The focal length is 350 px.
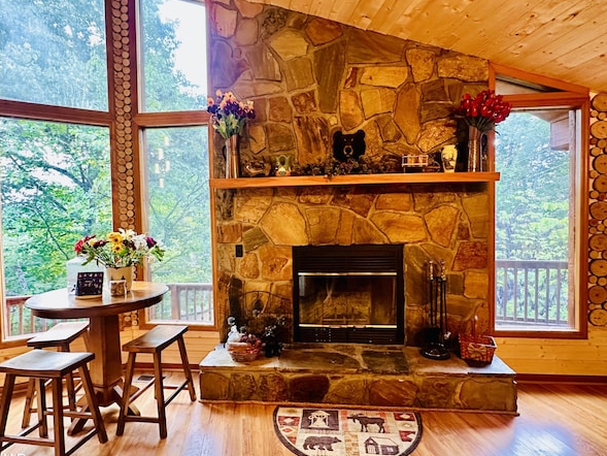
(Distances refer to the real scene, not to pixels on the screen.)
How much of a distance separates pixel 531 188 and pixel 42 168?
14.3 feet

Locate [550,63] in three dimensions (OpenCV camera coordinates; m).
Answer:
(1.94, -1.29, 2.80)

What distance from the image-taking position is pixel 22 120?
3.13 meters

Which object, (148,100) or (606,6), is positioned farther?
(148,100)

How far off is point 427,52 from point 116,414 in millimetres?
3800

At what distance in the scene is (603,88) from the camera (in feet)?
9.46

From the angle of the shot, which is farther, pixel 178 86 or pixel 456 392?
pixel 178 86

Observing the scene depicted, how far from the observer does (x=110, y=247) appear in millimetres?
2422

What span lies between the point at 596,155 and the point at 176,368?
4.16 m

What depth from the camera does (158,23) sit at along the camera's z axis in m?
3.45

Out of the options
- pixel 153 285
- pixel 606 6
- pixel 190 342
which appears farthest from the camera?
pixel 190 342

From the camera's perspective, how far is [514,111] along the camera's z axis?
10.2 ft

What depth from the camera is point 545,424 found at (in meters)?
2.40

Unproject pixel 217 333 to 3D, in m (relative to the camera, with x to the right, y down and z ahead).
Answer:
(-0.82, 1.01, 3.37)

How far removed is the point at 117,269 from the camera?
8.09ft

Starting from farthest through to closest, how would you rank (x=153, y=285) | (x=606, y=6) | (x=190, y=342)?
(x=190, y=342) → (x=153, y=285) → (x=606, y=6)

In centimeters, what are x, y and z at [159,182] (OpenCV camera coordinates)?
(-141, -45, 346)

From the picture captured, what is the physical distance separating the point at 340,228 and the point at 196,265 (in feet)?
4.81

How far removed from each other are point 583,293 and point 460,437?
1.74 metres

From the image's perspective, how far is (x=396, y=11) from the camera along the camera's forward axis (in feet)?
9.02

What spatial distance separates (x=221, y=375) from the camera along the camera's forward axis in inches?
108

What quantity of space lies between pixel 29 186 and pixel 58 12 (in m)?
1.59

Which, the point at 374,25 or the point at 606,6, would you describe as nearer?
the point at 606,6
